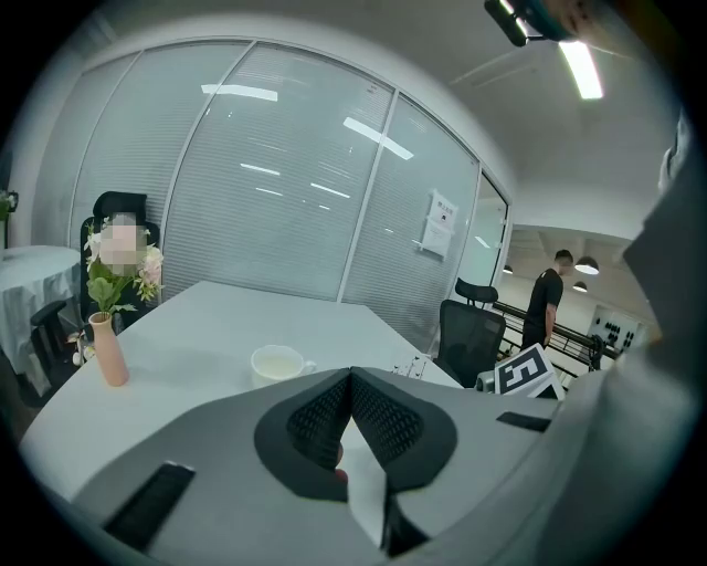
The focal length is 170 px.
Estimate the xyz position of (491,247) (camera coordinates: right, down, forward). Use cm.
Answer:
(167.4, -44.5, 168.2)

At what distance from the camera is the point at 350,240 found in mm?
991

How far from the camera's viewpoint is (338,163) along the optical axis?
0.847 meters

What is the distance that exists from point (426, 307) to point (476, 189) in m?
1.294

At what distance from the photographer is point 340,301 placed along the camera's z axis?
105.1cm

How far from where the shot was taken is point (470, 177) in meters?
1.257

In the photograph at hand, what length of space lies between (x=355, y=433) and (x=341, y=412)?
274 mm

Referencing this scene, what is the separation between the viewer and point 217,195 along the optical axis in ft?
2.175

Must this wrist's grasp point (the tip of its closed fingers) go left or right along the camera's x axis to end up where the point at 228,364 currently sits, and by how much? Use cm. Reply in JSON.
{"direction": "left", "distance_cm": 31.0}

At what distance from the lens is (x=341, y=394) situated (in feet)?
0.284

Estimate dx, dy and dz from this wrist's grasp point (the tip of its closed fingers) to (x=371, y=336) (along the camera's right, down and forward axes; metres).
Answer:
(0.067, 0.176, 0.585)

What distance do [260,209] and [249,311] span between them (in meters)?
0.534

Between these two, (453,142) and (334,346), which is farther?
(453,142)

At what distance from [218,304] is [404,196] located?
123.7 centimetres

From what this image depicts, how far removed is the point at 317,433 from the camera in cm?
6.2

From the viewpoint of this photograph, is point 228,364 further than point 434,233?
No

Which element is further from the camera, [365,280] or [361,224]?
[365,280]

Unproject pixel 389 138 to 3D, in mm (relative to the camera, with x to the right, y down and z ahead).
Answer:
(238, -983, 909)

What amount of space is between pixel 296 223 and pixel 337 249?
0.275 metres

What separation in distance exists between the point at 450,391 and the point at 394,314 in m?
1.260

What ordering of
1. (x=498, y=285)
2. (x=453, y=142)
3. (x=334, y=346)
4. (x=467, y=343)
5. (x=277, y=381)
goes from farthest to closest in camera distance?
(x=498, y=285)
(x=453, y=142)
(x=467, y=343)
(x=334, y=346)
(x=277, y=381)

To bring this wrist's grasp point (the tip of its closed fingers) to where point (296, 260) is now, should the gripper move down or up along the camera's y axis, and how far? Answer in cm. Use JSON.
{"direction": "up", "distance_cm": 18.3}

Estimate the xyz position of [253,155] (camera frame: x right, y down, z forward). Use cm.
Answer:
(-53.5, -68.1, 67.5)

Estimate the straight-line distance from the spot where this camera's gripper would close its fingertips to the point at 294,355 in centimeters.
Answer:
27.6

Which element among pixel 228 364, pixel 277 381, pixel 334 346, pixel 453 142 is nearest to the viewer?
pixel 277 381

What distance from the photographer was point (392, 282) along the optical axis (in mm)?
1190

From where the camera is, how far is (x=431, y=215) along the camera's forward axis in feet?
3.818
